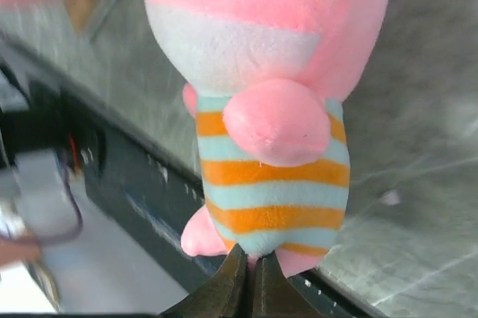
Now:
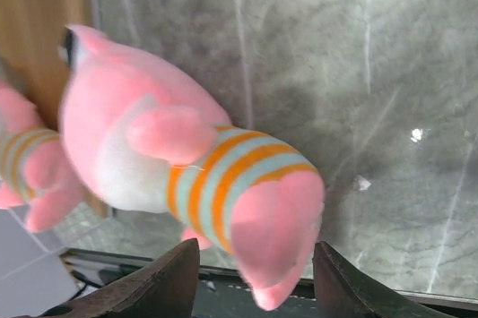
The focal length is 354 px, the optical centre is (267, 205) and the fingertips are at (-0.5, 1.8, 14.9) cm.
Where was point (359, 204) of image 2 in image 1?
[372, 210]
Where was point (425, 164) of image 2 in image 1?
[457, 222]
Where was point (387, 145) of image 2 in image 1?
[440, 187]
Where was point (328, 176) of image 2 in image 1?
[364, 171]
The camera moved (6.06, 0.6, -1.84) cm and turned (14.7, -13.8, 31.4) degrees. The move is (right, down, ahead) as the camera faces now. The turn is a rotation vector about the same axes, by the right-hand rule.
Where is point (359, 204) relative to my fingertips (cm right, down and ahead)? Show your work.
In image 1: (372, 210)
Lens distortion: small
With the camera's turn undone = (372, 210) rotated by (-14.7, 13.8, -31.4) degrees = (484, 216)
Parallax in x = 484 - 359 = 125 px
Pixels from centre = 484 - 267 = 217 px
Depth = (focal length * move right - pixels from centre * move ahead) / parallax = (354 * 6.06 - 217 * (-1.84)) / 125 = (2145.24 - (-399.28)) / 125 = 2544.52 / 125 = 20.4 cm
Right of the camera = (x - centre x) * depth / focal length = (359 - 267) * 20.4 / 354 = 5.3 cm
Down from the camera = (y - centre y) * depth / focal length = (204 - 205) * 20.4 / 354 = -0.1 cm
Offset = (right, down, depth) - fingertips = (5.3, -0.1, 20.4) - (-0.5, 1.8, 14.9) = (5.8, -1.9, 5.5) cm
Between the fingers? no
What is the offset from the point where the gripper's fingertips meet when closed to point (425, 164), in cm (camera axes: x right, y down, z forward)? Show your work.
In image 1: (457, 222)
Lens distortion: small
With the camera's turn undone = (457, 222) rotated by (-14.7, 13.8, -31.4) degrees = (586, 173)
Parallax in x = 586 - 425 = 161 px
Pixels from centre = 586 - 267 = 319 px
Depth = (focal length * move right - pixels from centre * move ahead) / parallax = (354 * 6.06 - 319 * (-1.84)) / 161 = (2145.24 - (-586.96)) / 161 = 2732.2 / 161 = 17.0 cm
Right of the camera = (x - centre x) * depth / focal length = (425 - 267) * 17.0 / 354 = 7.6 cm
Down from the camera = (y - centre y) * depth / focal length = (164 - 205) * 17.0 / 354 = -2.0 cm
Offset = (right, down, depth) - fingertips = (7.6, -2.0, 17.0) - (-0.5, 1.8, 14.9) = (8.1, -3.8, 2.1) cm
Between the fingers? no
